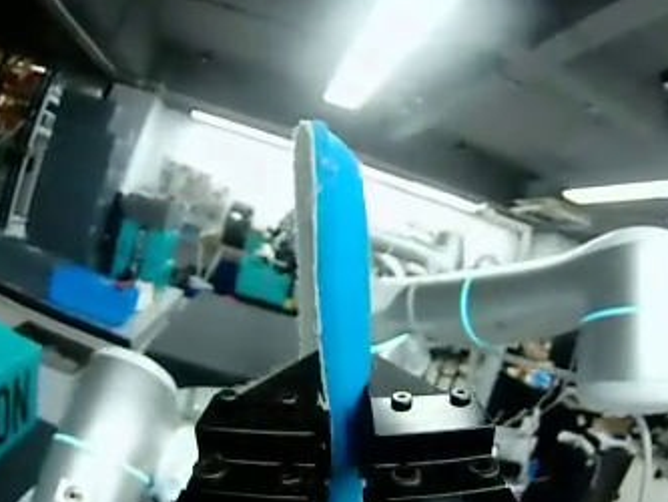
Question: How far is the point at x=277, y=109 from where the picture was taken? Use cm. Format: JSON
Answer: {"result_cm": 454.6}

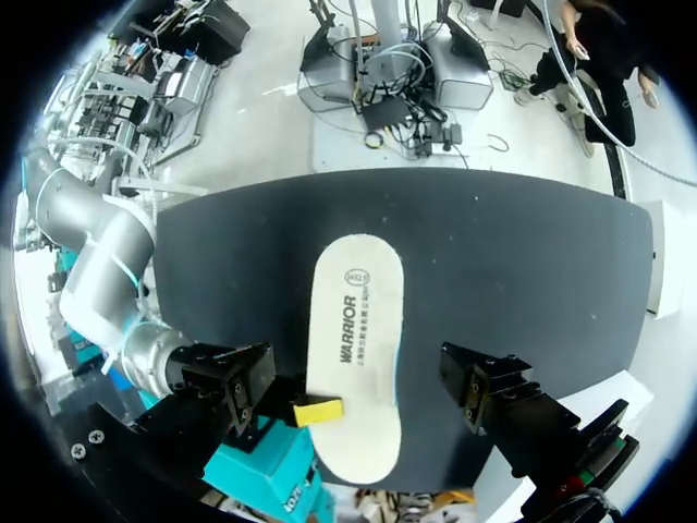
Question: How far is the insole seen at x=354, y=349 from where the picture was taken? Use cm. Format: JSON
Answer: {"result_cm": 16.1}

